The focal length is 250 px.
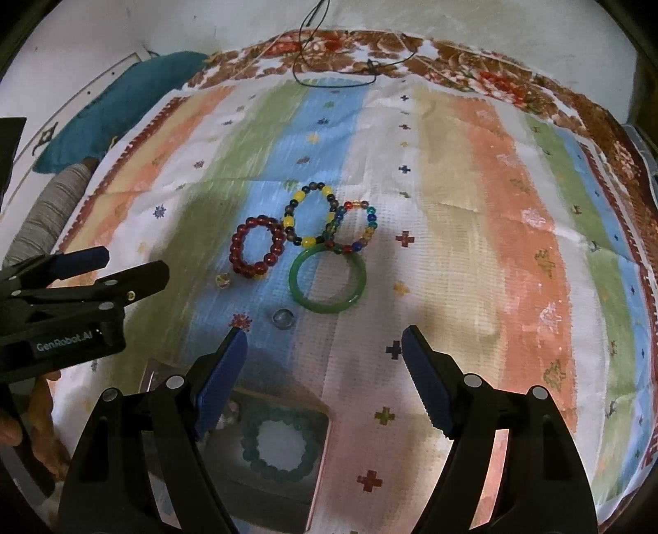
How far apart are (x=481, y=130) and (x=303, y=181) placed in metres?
0.35

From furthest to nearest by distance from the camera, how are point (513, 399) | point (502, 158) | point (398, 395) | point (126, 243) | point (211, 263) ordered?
point (502, 158) → point (126, 243) → point (211, 263) → point (398, 395) → point (513, 399)

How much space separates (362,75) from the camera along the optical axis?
0.48m

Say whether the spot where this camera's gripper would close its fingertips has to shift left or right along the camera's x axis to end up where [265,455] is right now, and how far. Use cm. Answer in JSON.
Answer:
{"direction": "left", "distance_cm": 5.4}

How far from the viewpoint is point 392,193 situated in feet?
0.92

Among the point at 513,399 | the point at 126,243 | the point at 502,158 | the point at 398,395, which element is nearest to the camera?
the point at 513,399

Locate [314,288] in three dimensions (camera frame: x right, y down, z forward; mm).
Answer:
(-13, 19, 238)

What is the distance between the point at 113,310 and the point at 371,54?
799 mm

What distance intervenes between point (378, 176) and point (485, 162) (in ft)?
0.60

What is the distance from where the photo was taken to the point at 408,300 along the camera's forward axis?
22.0cm

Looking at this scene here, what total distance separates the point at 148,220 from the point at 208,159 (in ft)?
0.46

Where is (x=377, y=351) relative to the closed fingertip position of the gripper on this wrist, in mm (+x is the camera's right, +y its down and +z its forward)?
(40, 32, 72)

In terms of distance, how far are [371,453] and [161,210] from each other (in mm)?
391

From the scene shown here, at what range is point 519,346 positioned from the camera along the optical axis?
0.617 feet

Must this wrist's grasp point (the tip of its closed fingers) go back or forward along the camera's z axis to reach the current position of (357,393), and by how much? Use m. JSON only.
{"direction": "forward", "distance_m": 0.058}

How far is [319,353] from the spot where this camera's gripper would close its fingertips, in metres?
0.09

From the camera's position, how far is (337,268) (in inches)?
9.67

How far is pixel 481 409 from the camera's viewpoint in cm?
5.7

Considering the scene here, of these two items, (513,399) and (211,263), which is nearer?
(513,399)

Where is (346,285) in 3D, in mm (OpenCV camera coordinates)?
(17, 16, 236)

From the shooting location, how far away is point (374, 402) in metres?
0.18

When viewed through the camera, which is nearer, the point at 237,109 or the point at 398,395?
the point at 398,395

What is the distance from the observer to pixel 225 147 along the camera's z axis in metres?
0.37

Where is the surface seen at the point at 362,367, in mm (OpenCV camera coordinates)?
(29, 81, 197)

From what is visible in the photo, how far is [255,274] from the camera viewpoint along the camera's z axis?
25.1cm

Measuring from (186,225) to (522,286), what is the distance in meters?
0.41

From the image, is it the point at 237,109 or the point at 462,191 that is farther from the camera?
the point at 237,109
